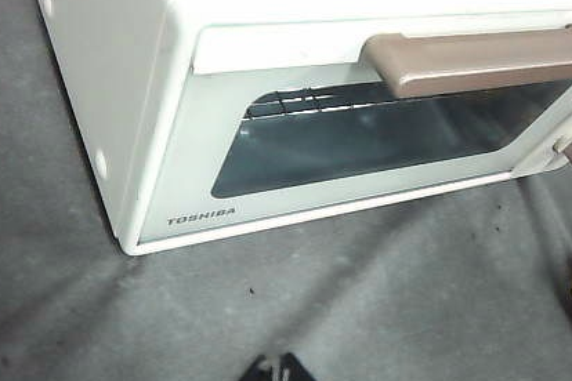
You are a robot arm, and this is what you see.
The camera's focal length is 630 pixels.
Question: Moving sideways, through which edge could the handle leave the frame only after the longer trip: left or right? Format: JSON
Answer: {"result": "left"}

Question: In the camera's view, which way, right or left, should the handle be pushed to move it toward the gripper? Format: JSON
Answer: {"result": "left"}

